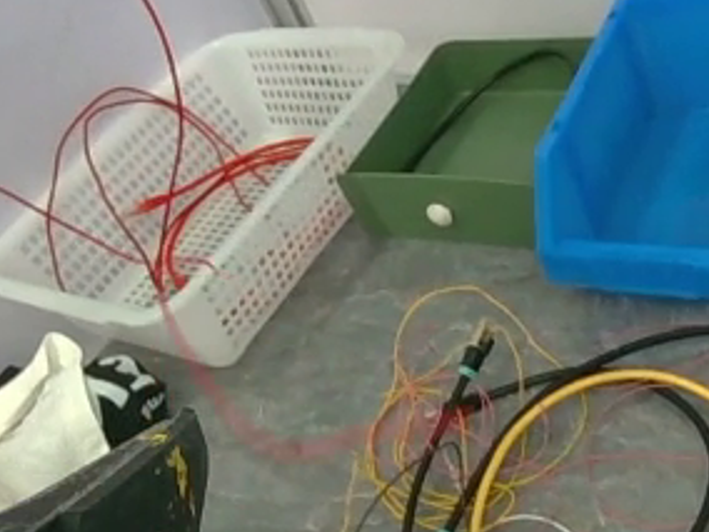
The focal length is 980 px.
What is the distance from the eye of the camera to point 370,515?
63.1 cm

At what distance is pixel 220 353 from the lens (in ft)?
2.534

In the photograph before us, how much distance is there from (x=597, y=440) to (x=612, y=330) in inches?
3.60

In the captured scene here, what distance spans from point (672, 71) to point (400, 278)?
276 millimetres

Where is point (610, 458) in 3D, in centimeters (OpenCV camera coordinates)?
(15.8, 11.9, 58.4)

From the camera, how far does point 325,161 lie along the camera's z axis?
79.2cm

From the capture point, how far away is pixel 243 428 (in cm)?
73.6

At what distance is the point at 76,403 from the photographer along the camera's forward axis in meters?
0.732

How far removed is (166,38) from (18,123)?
0.561 feet

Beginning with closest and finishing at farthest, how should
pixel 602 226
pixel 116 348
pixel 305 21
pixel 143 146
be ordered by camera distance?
1. pixel 602 226
2. pixel 116 348
3. pixel 143 146
4. pixel 305 21

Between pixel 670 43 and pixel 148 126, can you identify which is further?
pixel 148 126

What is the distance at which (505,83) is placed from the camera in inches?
35.39

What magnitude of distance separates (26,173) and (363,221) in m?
0.297

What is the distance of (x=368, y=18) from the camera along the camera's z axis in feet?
3.327

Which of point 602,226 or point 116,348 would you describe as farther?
point 116,348

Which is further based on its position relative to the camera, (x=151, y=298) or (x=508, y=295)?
(x=151, y=298)

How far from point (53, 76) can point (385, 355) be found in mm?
399

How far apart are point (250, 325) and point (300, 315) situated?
41mm

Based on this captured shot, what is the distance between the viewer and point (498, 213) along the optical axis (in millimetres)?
736

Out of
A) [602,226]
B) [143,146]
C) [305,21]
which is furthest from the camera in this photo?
[305,21]

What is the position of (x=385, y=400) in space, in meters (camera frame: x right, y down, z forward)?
(0.024, 0.096, 0.695)

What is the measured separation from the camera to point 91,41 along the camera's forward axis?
2.999 ft

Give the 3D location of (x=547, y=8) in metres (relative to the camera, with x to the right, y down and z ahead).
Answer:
(0.173, -0.229, 0.863)
